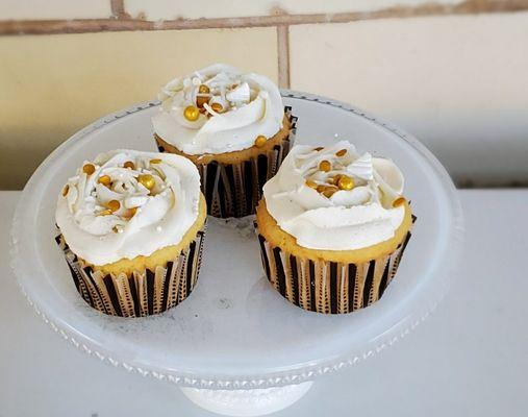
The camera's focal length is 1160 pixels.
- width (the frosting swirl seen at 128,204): 6.6 centimeters
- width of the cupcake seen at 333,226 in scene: 6.9 centimeters
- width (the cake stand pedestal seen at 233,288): 20.0 centimeters
